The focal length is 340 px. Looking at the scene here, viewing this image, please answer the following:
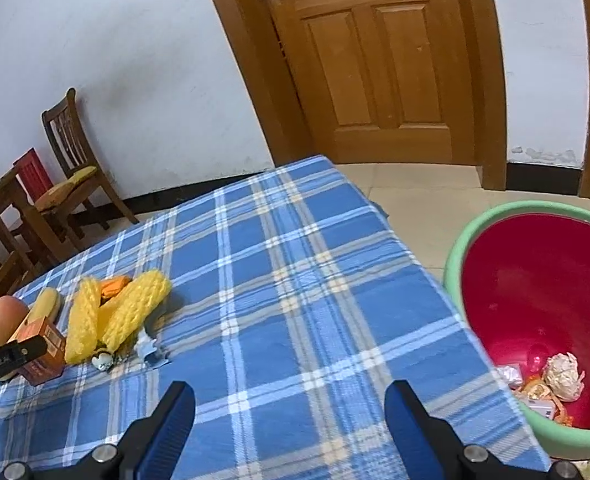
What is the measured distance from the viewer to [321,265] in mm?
266

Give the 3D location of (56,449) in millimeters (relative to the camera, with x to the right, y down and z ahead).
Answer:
(-191, 155, 179)

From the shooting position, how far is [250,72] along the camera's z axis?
123.3 cm

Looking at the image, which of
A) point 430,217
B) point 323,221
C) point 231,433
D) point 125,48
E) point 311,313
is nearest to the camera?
point 231,433

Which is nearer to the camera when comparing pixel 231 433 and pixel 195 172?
pixel 231 433

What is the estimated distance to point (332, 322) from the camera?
217 millimetres

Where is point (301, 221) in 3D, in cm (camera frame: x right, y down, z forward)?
(0.6, -1.8, 32.9)

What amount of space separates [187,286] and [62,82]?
1902 millimetres

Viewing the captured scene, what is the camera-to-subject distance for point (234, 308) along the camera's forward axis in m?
0.253

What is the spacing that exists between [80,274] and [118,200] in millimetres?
1570

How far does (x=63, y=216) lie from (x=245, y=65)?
1.107 meters

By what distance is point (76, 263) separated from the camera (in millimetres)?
418

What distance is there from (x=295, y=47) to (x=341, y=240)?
4.504 feet

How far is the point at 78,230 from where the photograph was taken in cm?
196.1

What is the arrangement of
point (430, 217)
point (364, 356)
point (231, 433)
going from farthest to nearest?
point (430, 217) > point (364, 356) > point (231, 433)

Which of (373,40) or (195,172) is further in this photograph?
(195,172)

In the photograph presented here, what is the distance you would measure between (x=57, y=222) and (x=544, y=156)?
216.5 cm

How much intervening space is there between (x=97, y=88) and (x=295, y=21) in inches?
40.60

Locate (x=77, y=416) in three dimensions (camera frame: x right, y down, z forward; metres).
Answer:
(-0.176, 0.133, 0.202)

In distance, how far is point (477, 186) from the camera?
49.46 inches

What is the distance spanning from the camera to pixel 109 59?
1310 millimetres

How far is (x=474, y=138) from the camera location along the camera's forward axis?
129.6cm

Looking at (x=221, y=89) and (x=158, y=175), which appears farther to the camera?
(x=158, y=175)
